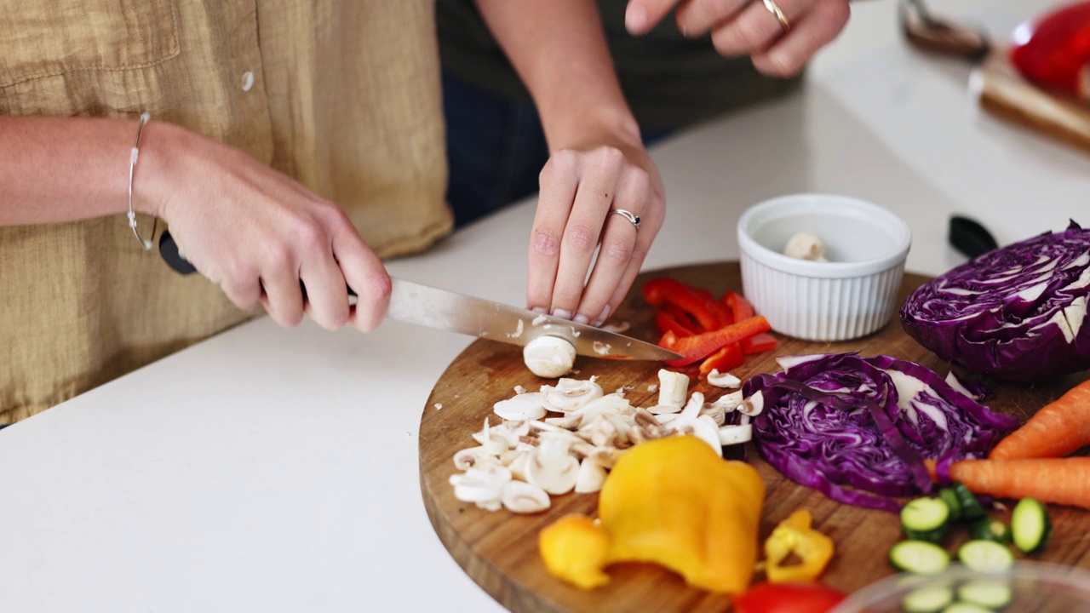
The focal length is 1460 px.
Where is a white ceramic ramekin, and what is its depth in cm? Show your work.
Pixel: (823, 283)
Edges: (742, 253), (902, 275)
Apparent span = sqrt((902 - 742)^2 + (275 - 253)^2) = 162 px
Actual span: about 8.9 cm
Depth = focal length * actual span / apparent span = 1460 * 8.9 / 162 = 80.2 cm
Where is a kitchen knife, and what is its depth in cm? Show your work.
Pixel: (482, 318)
Edges: (159, 249), (674, 358)
Apparent span = sqrt((674 - 159)^2 + (358 - 249)^2) = 526 px
Actual span: about 28.2 cm
Depth = focal length * actual span / apparent span = 1460 * 28.2 / 526 = 78.3 cm
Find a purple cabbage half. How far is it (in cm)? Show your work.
Pixel: (867, 426)
Edges: (758, 417), (1017, 426)
Apparent span = sqrt((1017 - 758)^2 + (426 - 417)^2) = 259 px
Actual span: about 12.7 cm
Depth = focal length * actual span / apparent span = 1460 * 12.7 / 259 = 71.6 cm
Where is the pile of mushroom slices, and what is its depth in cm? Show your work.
Pixel: (586, 438)
Edges: (450, 477), (740, 396)
Apparent span = sqrt((740 - 450)^2 + (477 - 396)^2) = 301 px
Actual span: about 14.7 cm
Depth = focal length * actual span / apparent span = 1460 * 14.7 / 301 = 71.3 cm
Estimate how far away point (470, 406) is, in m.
0.762
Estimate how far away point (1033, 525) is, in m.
0.646
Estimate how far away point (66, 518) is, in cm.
70.8
